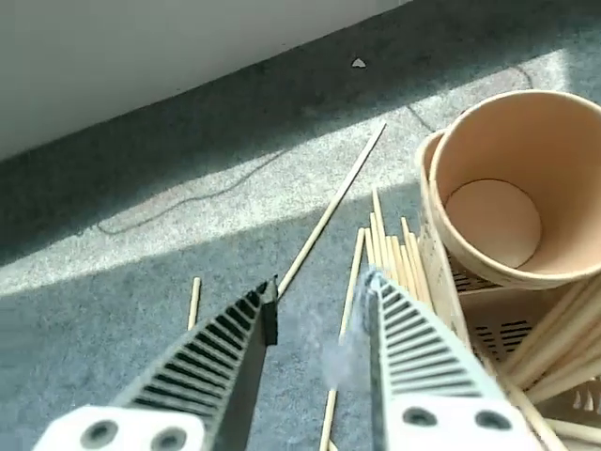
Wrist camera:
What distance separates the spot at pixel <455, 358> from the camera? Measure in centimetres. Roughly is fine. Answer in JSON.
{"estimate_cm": 9}
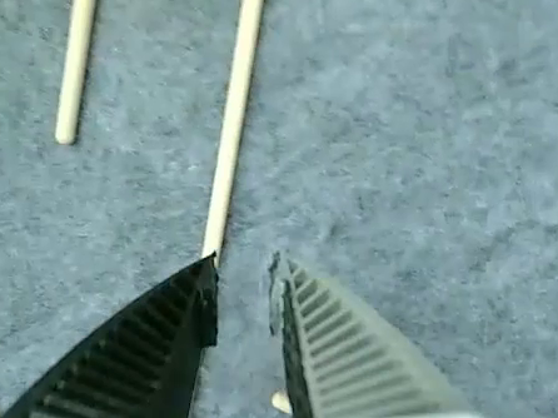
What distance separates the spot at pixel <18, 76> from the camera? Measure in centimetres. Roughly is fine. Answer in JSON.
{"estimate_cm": 16}
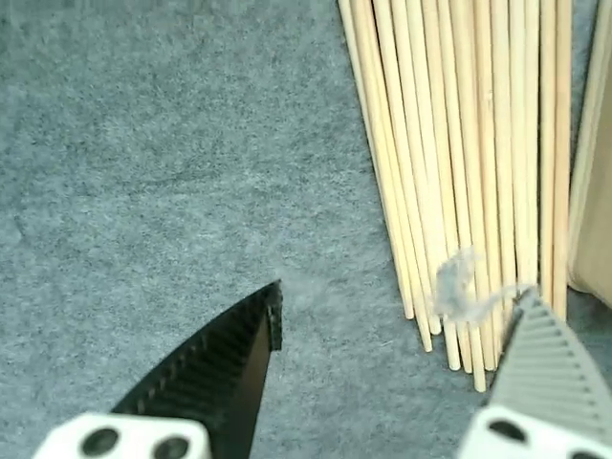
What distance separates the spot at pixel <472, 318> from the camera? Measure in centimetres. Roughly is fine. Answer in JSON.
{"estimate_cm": 21}
